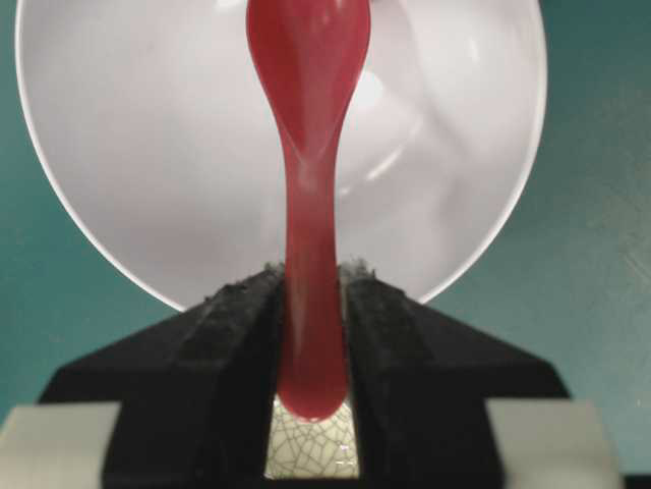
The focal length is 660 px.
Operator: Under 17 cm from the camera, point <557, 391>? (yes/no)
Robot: yes
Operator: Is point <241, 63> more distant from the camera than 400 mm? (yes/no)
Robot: no
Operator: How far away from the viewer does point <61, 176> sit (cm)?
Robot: 21.8
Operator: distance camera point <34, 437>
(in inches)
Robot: 2.9
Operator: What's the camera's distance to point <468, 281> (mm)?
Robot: 270
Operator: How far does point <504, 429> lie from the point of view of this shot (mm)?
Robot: 75
